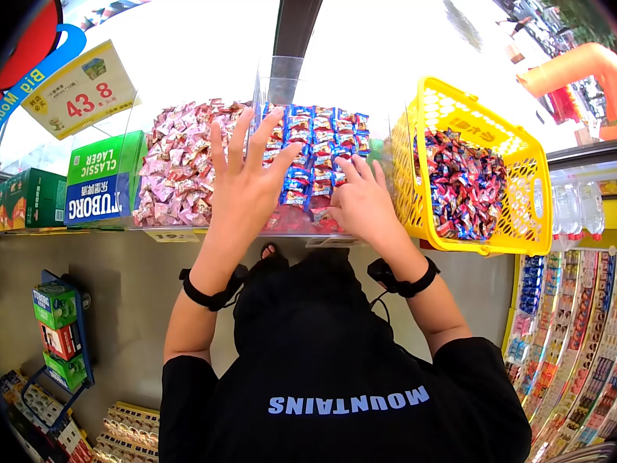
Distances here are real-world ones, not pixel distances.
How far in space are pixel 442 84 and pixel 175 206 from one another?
1.744 feet

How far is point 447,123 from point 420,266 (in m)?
0.352

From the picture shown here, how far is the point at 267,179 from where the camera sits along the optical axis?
0.863ft

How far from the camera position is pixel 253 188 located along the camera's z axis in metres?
0.261

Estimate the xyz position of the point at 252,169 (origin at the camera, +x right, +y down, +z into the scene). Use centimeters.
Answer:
(-6.3, -6.9, 25.2)

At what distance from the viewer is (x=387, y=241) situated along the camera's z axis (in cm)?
30.6

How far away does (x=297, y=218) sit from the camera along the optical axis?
484 mm

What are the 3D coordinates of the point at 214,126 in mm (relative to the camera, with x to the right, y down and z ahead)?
(-110, -121, 240)

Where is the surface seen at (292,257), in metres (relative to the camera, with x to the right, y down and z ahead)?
(-0.104, 0.169, 1.539)

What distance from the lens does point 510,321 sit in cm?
195.3

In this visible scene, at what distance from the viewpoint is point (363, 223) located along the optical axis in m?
0.318

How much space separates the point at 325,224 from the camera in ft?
1.592

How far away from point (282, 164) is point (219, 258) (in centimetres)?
13.5

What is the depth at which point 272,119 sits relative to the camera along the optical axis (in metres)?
0.240

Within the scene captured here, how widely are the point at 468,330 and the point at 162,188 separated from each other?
1.971 ft

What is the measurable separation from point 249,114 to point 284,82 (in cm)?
27.8

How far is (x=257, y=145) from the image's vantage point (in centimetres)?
24.2
